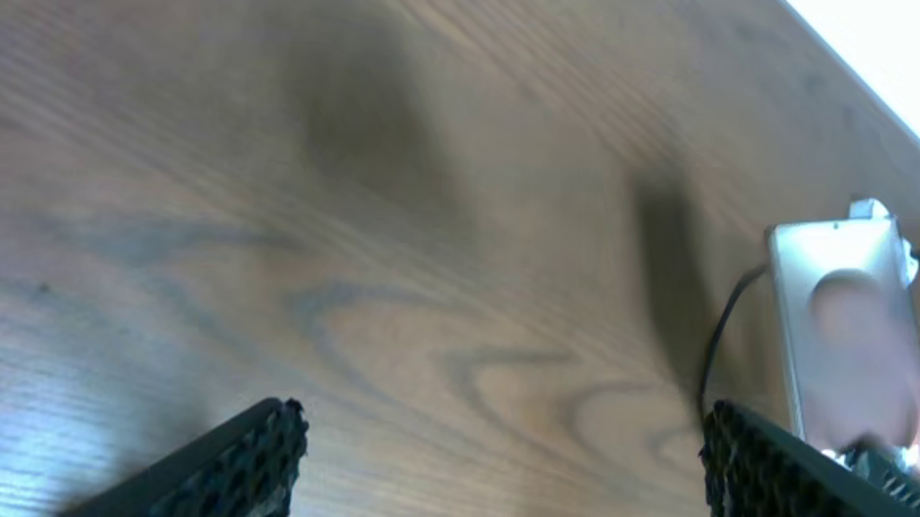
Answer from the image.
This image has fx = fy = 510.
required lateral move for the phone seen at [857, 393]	right
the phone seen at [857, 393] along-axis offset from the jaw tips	0.136 metres
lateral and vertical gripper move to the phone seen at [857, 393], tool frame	0.185 metres to the right and 0.113 metres down
